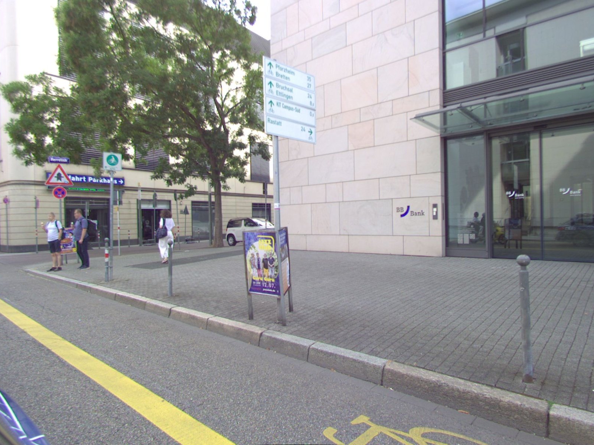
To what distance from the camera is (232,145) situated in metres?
20.4

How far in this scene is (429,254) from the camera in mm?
10624

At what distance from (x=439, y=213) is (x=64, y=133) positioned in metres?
14.6

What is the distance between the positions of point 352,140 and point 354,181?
4.36ft

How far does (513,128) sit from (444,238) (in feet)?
10.7

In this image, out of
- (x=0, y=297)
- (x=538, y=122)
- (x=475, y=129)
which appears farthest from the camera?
(x=475, y=129)

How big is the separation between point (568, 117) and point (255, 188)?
3216 cm

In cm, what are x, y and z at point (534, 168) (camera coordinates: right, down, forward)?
(1572, -345, 2429)

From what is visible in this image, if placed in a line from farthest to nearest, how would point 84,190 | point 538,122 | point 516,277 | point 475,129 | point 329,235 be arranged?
point 84,190, point 329,235, point 475,129, point 538,122, point 516,277

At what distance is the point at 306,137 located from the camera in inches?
212

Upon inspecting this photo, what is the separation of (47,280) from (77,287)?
244cm

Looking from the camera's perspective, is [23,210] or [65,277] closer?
[65,277]

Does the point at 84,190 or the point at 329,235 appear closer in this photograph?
the point at 329,235

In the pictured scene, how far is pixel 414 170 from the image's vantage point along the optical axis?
1089 centimetres

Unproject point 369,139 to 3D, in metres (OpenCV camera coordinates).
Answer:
(2.35, -2.59, 11.85)

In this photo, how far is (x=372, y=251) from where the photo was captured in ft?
38.9

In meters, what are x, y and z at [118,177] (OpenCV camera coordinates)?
(-13.03, -3.19, 27.31)

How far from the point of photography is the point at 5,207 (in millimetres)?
23115

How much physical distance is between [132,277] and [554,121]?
11.0 metres

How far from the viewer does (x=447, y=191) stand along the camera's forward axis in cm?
1051

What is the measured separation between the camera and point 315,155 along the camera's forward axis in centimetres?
1334

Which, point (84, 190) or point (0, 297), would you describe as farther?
point (84, 190)

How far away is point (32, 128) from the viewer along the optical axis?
49.8 ft
